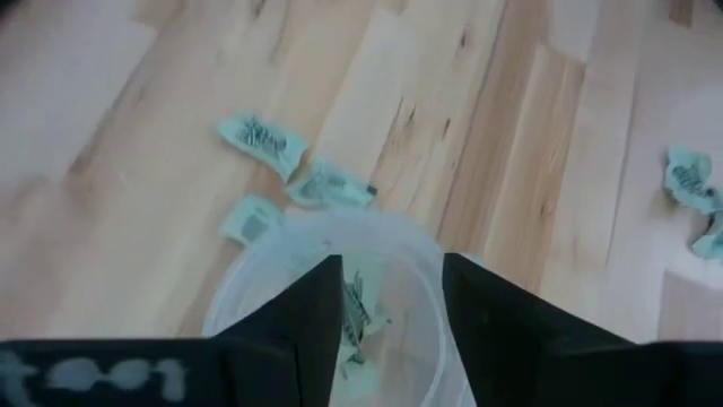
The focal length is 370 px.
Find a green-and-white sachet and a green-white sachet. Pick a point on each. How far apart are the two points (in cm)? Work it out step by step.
Green-and-white sachet: at (324, 188), depth ≈ 23.7 cm
Green-white sachet: at (275, 146), depth ≈ 24.2 cm
Gap across the image ≈ 4.3 cm
Depth gap = 24.2 - 23.7 = 0.5 cm
Distance = √(gap across the image² + depth gap²) = √(4.3² + 0.5²) = 4.3 cm
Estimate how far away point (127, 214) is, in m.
0.219
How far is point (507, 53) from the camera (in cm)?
28.9
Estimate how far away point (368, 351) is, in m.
0.218
